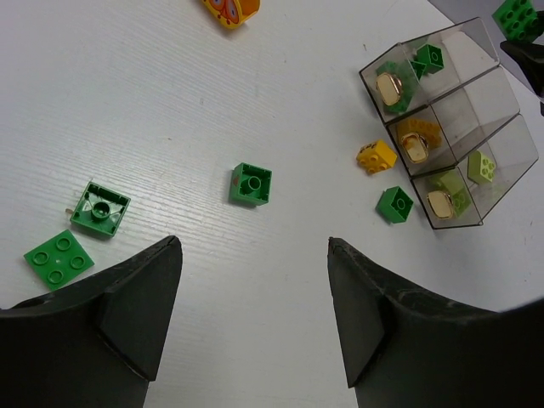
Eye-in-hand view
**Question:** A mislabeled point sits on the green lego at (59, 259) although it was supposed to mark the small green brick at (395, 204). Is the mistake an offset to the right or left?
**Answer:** Left.

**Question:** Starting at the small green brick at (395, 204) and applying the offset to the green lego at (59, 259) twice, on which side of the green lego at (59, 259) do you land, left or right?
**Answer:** Left.

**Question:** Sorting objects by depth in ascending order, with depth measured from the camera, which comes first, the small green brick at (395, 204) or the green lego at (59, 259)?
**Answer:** The green lego.

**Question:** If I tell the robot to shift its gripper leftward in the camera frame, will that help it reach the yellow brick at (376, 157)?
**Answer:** No.

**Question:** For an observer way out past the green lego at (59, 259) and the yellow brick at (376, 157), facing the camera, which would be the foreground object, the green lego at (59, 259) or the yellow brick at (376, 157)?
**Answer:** The yellow brick.

